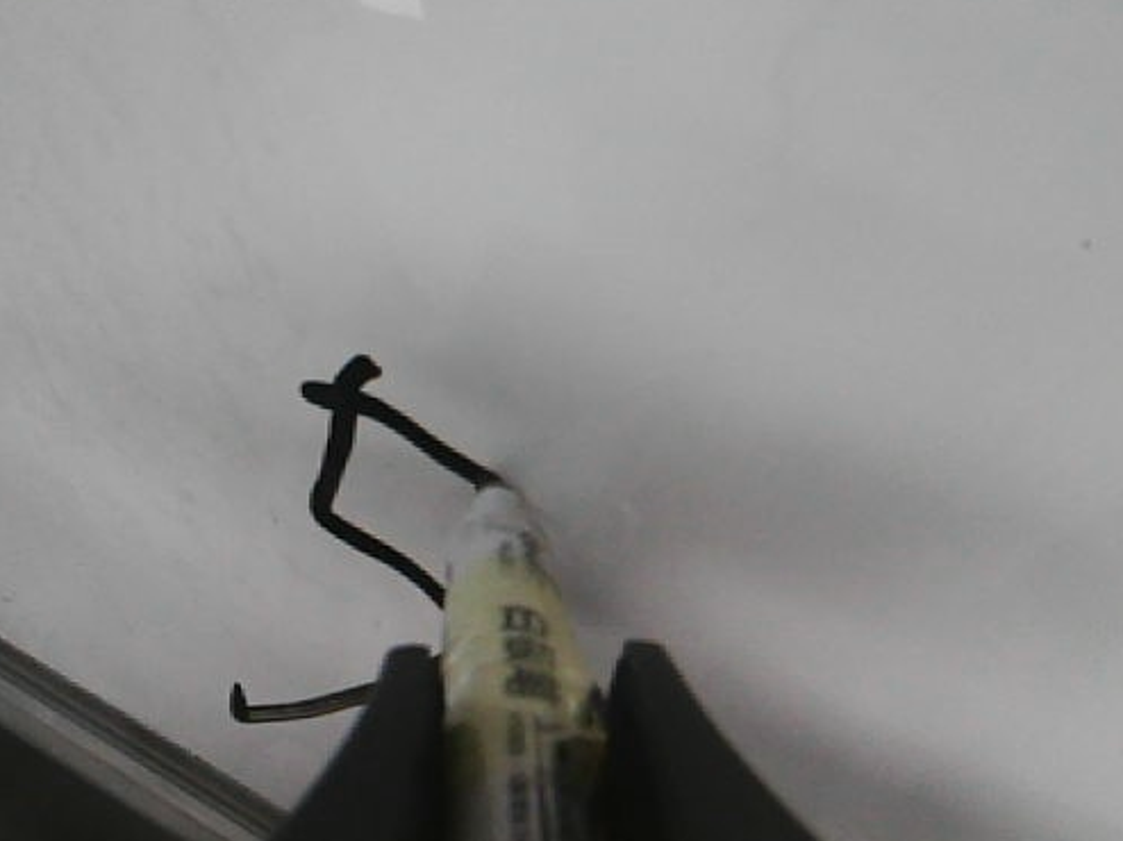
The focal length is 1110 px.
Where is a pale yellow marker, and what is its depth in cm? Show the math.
Location: (521, 701)
Endpoints: (447, 743), (604, 742)
Size in the image = √((604 − 447)² + (743 − 742)²) = 157 px
Real size ≈ 1.3 cm
Distance = focal length × real size / size in the image = 1110 × 1.3 / 157 = 9.2 cm
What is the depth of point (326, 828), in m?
0.081
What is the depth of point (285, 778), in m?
0.231
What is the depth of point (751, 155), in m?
0.149
